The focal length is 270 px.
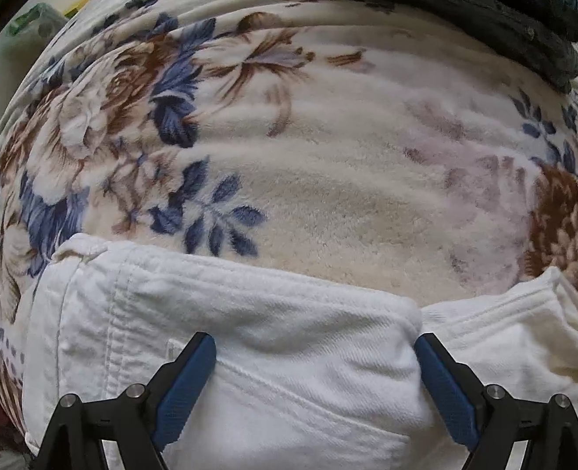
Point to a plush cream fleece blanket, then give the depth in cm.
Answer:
(333, 189), 15.1 cm

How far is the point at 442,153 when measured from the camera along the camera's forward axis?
0.488 feet

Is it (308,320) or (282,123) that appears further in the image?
(282,123)

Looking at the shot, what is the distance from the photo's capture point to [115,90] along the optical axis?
0.617 feet

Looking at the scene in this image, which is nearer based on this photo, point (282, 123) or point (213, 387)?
point (213, 387)

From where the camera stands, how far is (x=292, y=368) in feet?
0.314

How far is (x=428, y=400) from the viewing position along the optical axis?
0.272 ft

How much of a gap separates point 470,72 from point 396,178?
0.448 ft

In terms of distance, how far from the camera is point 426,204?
0.143 meters

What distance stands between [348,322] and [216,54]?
0.726 feet

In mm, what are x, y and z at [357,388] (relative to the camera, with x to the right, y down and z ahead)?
(25, 57, 87)

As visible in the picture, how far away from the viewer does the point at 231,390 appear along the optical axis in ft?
0.322

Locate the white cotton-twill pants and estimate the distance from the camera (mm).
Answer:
(293, 382), 93 mm

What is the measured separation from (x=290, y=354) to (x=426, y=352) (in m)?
0.055

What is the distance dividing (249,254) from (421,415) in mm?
117

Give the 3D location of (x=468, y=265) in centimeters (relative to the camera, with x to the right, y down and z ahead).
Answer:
(10.6, 1.6, 13.3)

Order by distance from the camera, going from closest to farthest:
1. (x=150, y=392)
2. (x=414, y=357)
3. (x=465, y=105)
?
(x=150, y=392) → (x=414, y=357) → (x=465, y=105)

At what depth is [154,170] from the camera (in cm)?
16.7

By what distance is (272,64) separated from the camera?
174 mm
